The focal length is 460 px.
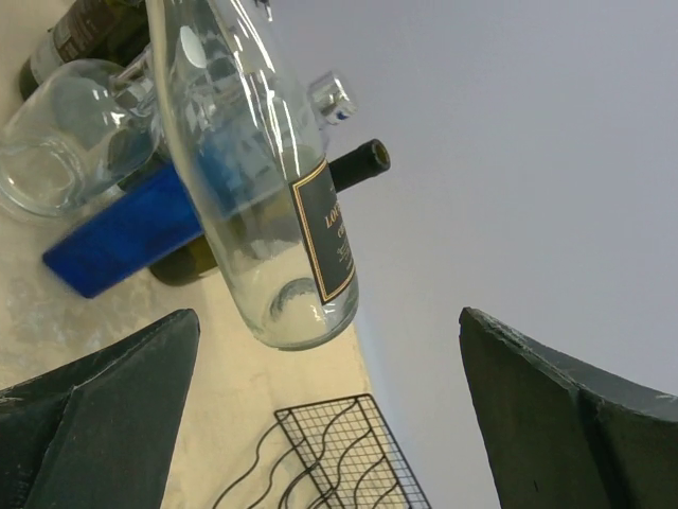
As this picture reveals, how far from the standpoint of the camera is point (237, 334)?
1.936ft

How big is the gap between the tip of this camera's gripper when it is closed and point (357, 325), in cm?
69.2

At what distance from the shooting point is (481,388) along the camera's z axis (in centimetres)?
11.8

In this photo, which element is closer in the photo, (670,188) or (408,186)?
(670,188)

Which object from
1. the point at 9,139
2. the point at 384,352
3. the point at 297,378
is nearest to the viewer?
the point at 9,139

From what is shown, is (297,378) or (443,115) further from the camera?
(443,115)

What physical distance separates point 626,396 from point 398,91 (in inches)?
30.88

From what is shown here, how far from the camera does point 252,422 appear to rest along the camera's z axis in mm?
567

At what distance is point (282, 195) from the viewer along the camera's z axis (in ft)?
0.81

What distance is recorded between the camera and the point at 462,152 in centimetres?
74.5

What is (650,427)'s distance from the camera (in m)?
0.06

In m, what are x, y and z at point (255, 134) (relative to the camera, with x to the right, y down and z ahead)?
(-0.042, -0.061, 0.232)

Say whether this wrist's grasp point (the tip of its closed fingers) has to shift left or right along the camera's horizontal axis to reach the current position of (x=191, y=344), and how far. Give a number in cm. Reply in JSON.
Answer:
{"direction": "left", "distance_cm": 4.3}

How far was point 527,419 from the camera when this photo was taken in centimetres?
7.7

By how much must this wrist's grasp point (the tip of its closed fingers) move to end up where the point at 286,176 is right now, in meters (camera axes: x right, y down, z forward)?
(-0.023, -0.069, 0.095)

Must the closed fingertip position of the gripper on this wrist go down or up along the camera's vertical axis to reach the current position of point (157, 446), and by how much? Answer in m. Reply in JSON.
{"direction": "down", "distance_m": 0.023}

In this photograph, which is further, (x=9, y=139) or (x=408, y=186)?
(x=408, y=186)

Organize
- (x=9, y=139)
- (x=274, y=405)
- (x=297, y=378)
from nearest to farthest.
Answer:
(x=9, y=139) → (x=274, y=405) → (x=297, y=378)

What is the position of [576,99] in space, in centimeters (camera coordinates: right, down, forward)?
(34.1, -22.2, 66.3)

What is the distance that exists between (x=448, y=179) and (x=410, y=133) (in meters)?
0.11

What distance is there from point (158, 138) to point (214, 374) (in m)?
0.29

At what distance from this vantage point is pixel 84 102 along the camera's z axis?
1.090 ft

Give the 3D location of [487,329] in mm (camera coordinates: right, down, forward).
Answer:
(38, 19, 117)

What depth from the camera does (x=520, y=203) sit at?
2.311 feet

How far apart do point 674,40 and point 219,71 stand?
656mm

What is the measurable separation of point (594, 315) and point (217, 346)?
52.5 cm

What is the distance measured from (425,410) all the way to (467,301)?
205 millimetres
